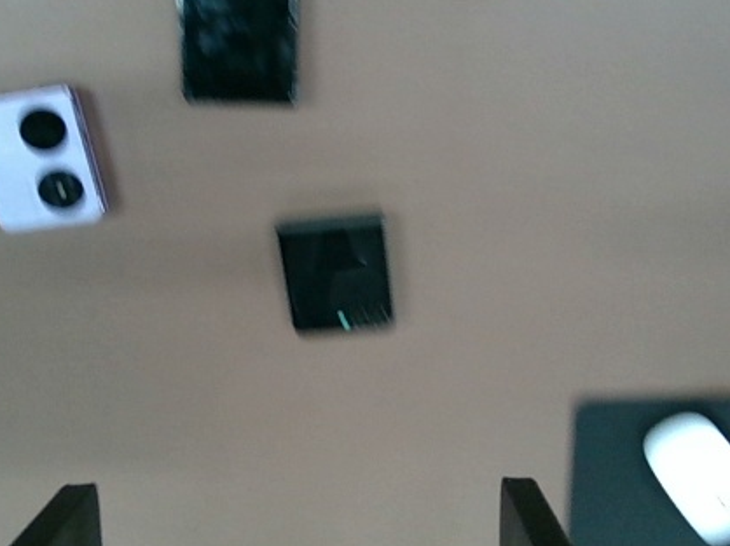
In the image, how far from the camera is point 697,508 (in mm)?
513

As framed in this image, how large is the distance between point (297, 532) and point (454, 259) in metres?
0.270

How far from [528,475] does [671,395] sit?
12.3 cm

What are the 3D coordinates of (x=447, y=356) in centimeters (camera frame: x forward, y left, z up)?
(49.6, -5.9, -6.0)

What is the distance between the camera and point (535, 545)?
123 mm

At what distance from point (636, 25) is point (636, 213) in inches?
4.76

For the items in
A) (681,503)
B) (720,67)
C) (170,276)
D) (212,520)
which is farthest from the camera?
(212,520)

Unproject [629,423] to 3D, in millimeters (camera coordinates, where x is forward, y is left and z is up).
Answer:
(512, -196, -111)

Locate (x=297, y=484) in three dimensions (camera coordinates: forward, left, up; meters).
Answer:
(0.544, 0.054, -0.167)

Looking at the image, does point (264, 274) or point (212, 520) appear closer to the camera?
point (264, 274)

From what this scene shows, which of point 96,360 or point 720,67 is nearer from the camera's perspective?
point 720,67

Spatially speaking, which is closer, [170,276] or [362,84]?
[362,84]

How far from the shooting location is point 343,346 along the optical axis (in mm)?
495

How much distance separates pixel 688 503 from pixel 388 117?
14.17 inches

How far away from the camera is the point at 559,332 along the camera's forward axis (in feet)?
1.595

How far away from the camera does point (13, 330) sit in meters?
0.494

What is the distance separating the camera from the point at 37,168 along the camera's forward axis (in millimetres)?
429

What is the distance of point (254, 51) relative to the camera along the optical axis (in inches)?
16.02

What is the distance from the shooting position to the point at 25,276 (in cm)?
47.7

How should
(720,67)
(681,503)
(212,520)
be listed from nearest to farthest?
(720,67)
(681,503)
(212,520)

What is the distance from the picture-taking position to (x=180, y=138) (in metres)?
0.437

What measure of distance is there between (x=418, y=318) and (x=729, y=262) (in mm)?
214

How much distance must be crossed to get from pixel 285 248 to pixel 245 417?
0.487ft
